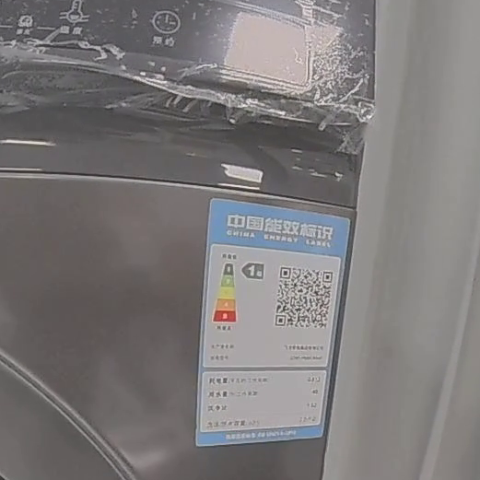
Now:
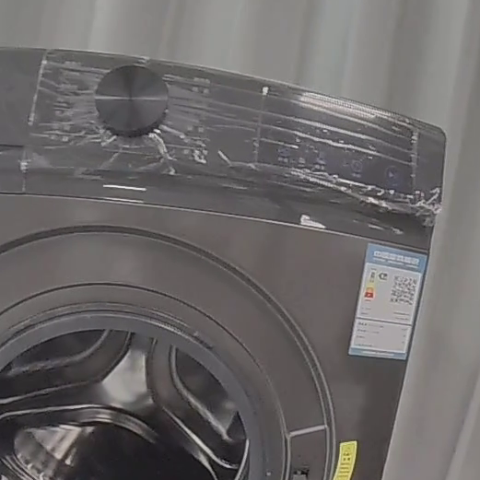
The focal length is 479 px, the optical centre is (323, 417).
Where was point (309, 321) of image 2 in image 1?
[93, 391]
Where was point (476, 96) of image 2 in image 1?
[417, 27]
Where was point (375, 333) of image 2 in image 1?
[248, 396]
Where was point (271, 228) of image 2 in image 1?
out of view
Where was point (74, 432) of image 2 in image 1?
out of view
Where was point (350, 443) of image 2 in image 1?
out of view
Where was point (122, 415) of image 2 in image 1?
out of view
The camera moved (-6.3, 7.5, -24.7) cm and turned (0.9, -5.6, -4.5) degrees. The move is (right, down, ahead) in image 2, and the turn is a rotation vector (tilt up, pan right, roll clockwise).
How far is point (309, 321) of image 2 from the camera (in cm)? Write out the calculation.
In image 1: (93, 391)
Lens distortion: too large to triangulate
Depth by eye ≈ 44.5 cm
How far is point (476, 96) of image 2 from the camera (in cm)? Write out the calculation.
In image 1: (417, 27)
Lens distortion: too large to triangulate
Depth by eye ≈ 87.8 cm
